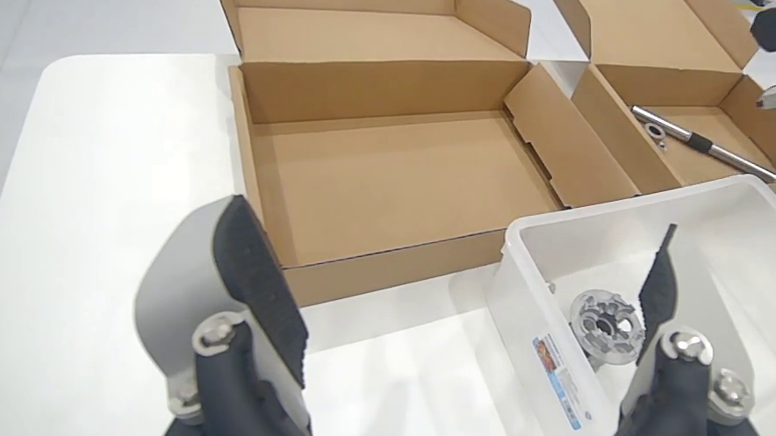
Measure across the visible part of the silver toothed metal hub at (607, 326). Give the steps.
Real span ≈ 6.0 cm
Endpoints: (590, 291), (626, 363)
Span in pixels = √((626 - 590)² + (363 - 291)²) = 80 px
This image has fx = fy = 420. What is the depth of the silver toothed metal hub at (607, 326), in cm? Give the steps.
Depth = focal length × real span / span in pixels = 420 × 6.0 / 80 = 31.5 cm
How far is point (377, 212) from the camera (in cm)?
39.9
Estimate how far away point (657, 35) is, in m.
0.613
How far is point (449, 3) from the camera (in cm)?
61.7
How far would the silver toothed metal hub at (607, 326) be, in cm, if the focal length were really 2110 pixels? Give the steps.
Depth = focal length × real span / span in pixels = 2110 × 6.0 / 80 = 158.2 cm
